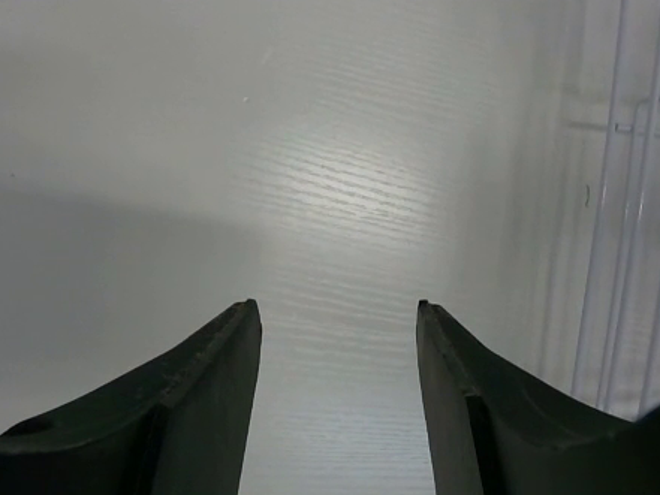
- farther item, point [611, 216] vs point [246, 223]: point [611, 216]
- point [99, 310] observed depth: 9.9 inches
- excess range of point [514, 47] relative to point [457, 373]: 7.4 inches
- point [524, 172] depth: 11.5 inches
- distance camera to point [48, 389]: 10.0 inches
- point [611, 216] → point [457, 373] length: 10.1 inches
